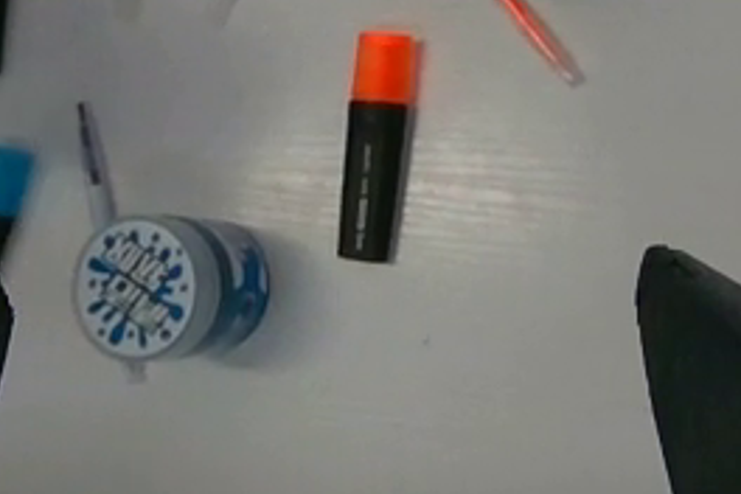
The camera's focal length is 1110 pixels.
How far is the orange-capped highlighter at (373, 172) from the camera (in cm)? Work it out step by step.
Real size ~ 10.2 cm
Edges: (362, 258), (391, 35)
Apparent size = sqrt((391 - 362)**2 + (258 - 35)**2) = 225 px
Distance from the camera = focal length * real size / apparent size = 1110 * 10.2 / 225 = 50.3 cm
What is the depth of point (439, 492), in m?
0.49
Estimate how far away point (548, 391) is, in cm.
47.7
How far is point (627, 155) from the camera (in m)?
0.48
